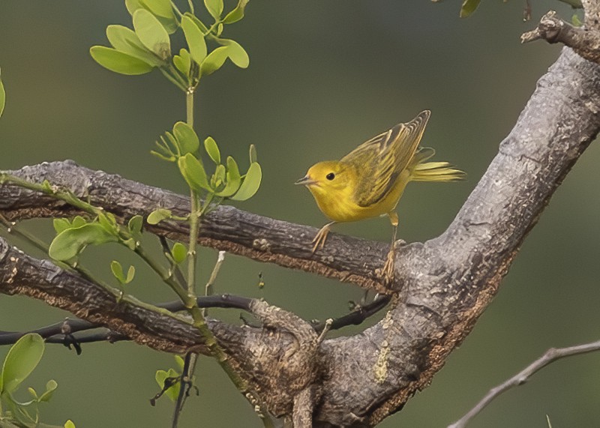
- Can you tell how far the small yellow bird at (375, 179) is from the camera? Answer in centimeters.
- approximately 86.3cm
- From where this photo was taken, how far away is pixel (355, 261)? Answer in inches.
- approximately 26.3in
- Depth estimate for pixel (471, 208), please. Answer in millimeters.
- approximately 666mm
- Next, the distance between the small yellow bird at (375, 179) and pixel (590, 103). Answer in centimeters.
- approximately 22.2cm
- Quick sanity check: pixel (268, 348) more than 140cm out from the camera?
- nope
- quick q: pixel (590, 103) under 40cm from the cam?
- nope
